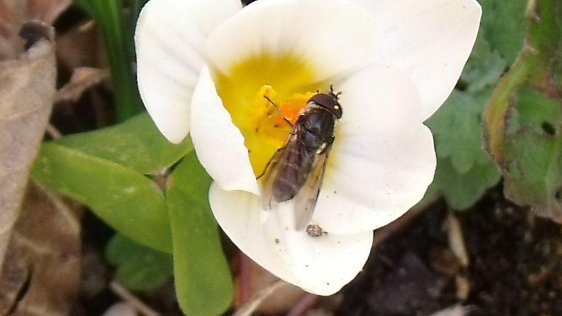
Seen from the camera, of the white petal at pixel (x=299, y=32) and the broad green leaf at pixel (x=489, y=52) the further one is the broad green leaf.
